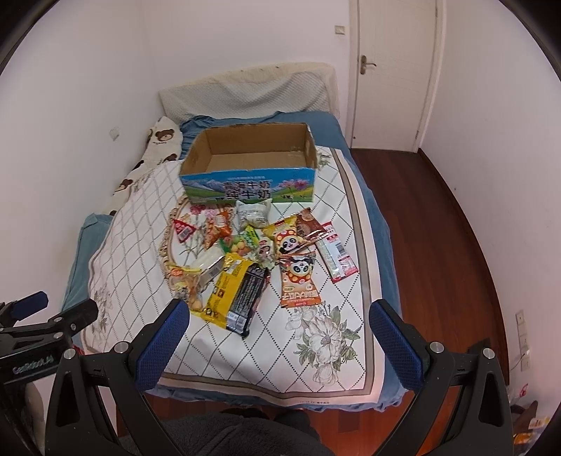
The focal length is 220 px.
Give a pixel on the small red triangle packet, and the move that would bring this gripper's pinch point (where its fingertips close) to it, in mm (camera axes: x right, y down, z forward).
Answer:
(183, 230), offset (-248, -55, 393)

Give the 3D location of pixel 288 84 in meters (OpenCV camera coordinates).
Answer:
(0.072, -1.207, 1.391)

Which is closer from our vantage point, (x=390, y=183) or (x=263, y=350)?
(x=263, y=350)

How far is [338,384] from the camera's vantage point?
1.320ft

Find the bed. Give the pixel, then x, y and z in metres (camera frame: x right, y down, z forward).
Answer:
[380, 224], at (0.289, -0.038, 0.572)

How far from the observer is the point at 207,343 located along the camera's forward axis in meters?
0.447

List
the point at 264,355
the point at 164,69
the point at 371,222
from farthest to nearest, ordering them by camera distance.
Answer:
the point at 164,69, the point at 371,222, the point at 264,355

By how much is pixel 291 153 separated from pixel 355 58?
141.0 centimetres

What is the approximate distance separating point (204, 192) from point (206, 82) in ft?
4.947

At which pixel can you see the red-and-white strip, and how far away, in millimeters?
(336,255), 476 millimeters

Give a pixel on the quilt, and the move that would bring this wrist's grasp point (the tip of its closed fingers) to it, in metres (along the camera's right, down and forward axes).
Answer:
[133,231], offset (-0.467, -0.056, 0.448)

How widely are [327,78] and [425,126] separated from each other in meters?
1.150

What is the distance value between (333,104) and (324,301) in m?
1.688

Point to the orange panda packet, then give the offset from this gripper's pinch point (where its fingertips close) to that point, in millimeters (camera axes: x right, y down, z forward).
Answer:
(299,281), offset (44, 60, 346)

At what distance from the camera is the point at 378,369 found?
399mm

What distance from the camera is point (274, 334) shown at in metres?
0.450

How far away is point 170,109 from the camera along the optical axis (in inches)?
59.82

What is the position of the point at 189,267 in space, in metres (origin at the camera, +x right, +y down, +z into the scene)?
(-0.210, 0.068, 0.472)

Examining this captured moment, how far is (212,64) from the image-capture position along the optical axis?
126.5 cm

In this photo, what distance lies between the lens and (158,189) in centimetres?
62.5

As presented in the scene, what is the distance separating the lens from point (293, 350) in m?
0.435

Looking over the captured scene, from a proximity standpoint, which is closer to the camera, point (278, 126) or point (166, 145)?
point (278, 126)

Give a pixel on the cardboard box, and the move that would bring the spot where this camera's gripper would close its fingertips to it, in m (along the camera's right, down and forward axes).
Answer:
[250, 159], offset (-0.092, -0.283, 0.522)
